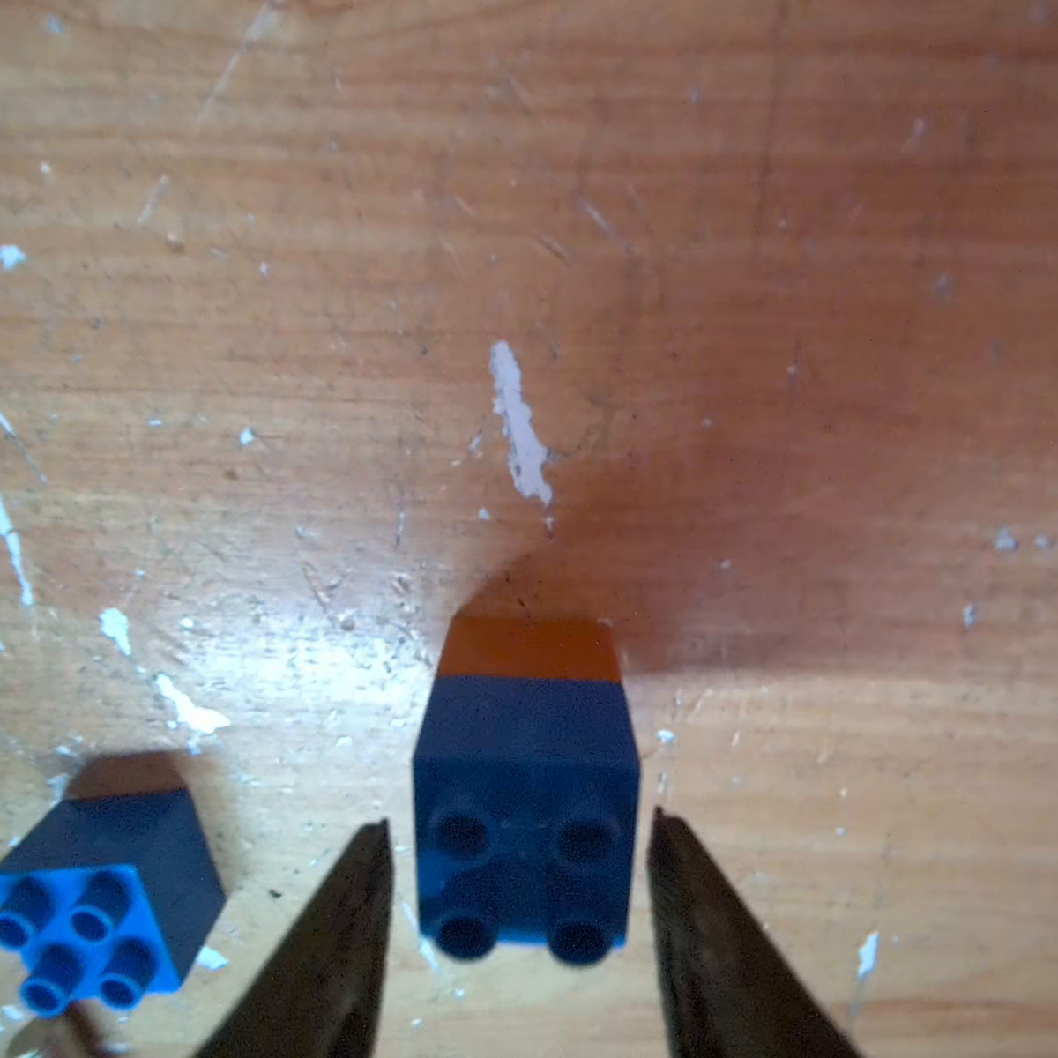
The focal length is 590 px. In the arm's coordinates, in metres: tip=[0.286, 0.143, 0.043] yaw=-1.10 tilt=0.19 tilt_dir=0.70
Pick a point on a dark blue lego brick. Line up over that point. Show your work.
Dark blue lego brick: pixel (526, 825)
Spot straight below the gripper: (525, 853)
Error right in the image ≈ 0.001 m
Error up in the image ≈ 0.013 m
Image right, in the arm's axes = (cos(yaw), sin(yaw)) = (cos(-1.10), sin(-1.10)) = (0.454, -0.891)
Image up, in the arm's axes = (-sin(yaw), cos(yaw)) = (0.891, 0.454)
Move = error right × image right + error up × image up = 0.001 × (0.454, -0.891) + 0.013 × (0.891, 0.454) = (0.012, 0.005) m
Goal = tip + move = (0.286, 0.143) + (0.012, 0.005) = (0.298, 0.148) m
Length of the move = √(0.012² + 0.005²) = 0.013 m
Lined up before moving (within 0.02 m)? 0.013 < 0.02, so yes
